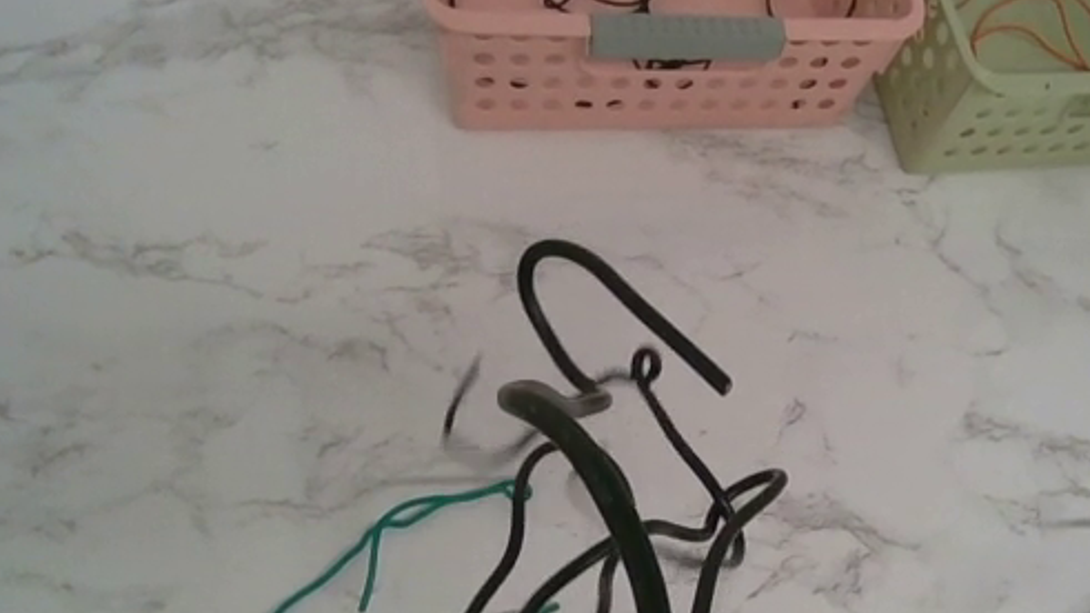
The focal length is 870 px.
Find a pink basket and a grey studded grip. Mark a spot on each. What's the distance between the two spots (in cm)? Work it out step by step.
Pink basket: pixel (531, 67), depth ≈ 36.4 cm
Grey studded grip: pixel (664, 38), depth ≈ 34.0 cm
Gap across the image ≈ 5.6 cm
Depth gap = 36.4 - 34.0 = 2.4 cm
Distance = sqrt(gap across the image^2 + depth gap^2) = sqrt(5.6^2 + 2.4^2) = 6.1 cm
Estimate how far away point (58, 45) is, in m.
0.39
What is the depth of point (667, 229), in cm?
40.6
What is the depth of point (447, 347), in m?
0.37
